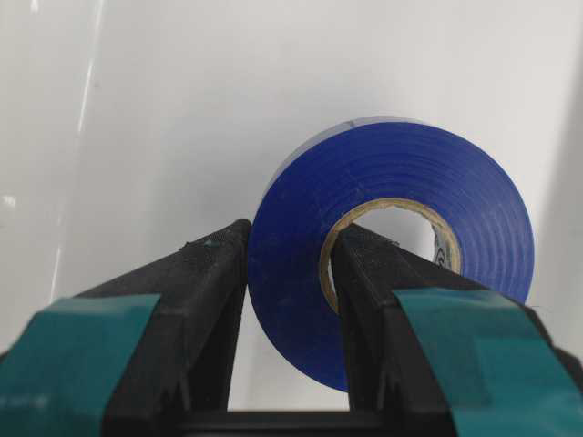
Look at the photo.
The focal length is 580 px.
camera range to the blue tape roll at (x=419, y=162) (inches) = 5.1
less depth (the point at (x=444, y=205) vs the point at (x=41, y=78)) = point at (x=444, y=205)
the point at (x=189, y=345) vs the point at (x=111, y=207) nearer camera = point at (x=189, y=345)
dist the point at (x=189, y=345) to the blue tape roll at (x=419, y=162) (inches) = 2.7
